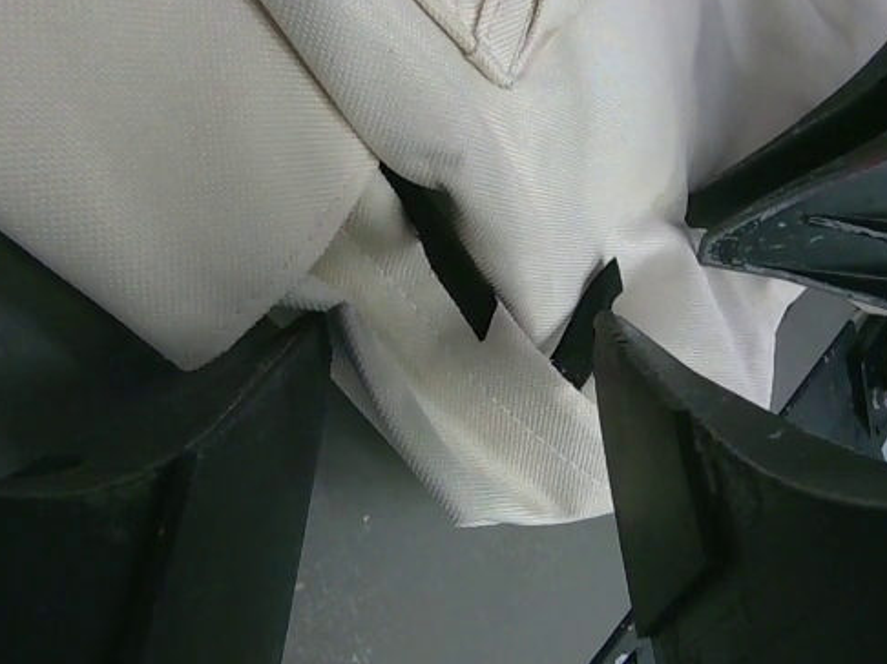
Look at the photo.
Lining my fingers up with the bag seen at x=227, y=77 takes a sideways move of 4.1cm to the left.
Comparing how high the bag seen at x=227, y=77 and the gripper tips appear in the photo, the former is higher.
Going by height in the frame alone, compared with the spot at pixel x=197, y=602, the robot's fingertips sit higher.
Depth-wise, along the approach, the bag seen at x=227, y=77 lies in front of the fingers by 2.1cm.
